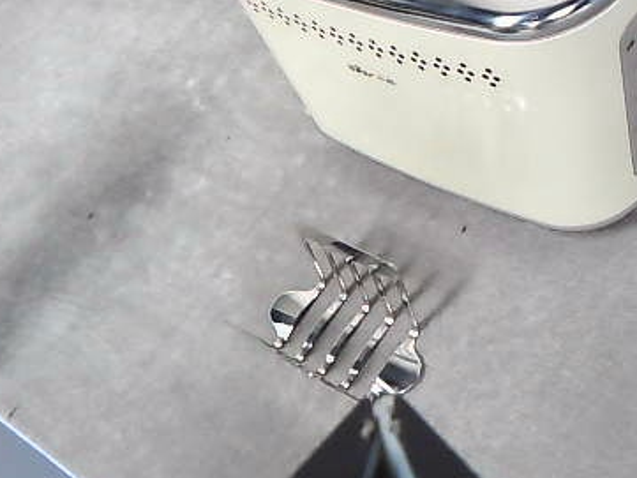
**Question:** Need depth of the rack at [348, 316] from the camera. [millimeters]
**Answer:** Approximately 493 millimeters.

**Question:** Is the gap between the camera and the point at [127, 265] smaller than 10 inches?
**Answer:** No.

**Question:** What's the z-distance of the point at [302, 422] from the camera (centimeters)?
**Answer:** I'd estimate 47 centimeters.

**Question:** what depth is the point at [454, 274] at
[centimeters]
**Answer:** About 48 centimeters.

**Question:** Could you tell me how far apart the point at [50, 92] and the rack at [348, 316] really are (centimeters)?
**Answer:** I get 39 centimeters.

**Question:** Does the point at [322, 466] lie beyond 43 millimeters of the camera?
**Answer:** Yes.

